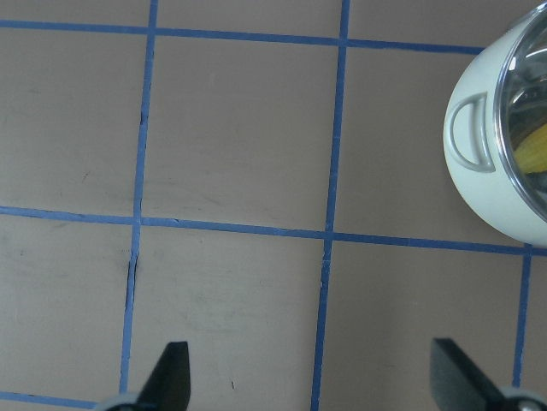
How far is the pot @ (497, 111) from my fingertips?
About 29.2 cm straight-line.

What offset, measured in the gripper's frame, separates the fingertips from the lid?
That's 25.6 cm right, 15.3 cm up and 28.6 cm forward.

